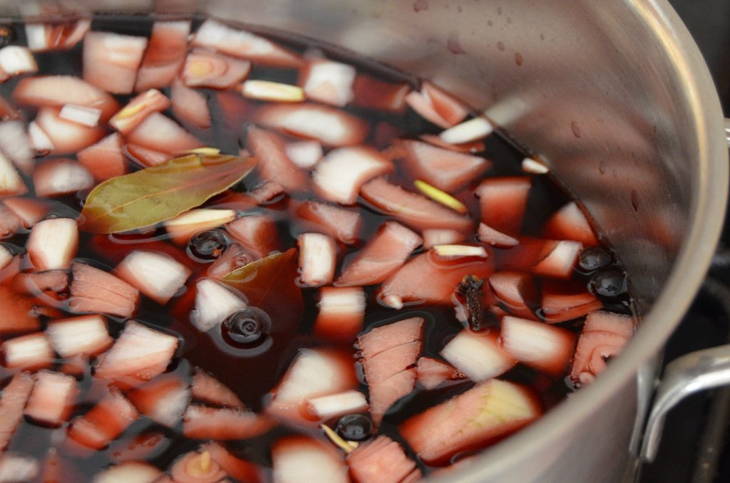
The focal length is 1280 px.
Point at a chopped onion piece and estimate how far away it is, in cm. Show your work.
Position in the image: (271, 91)
Edge pixels: (241, 87), (304, 95)
Size in the image = √((304 - 241)² + (95 - 87)²) = 64 px
True size ≈ 2.1 cm
Distance from the camera = focal length × true size / size in the image = 1280 × 2.1 / 64 = 42.0 cm
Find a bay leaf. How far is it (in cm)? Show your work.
Position in the image: (160, 191)
Edge pixels: (80, 219), (254, 159)
Size in the image = √((254 - 80)² + (219 - 159)²) = 184 px
True size ≈ 5.6 cm
Distance from the camera = focal length × true size / size in the image = 1280 × 5.6 / 184 = 39.0 cm
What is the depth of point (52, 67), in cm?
43.6
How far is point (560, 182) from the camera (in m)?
0.418
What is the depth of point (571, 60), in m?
0.404
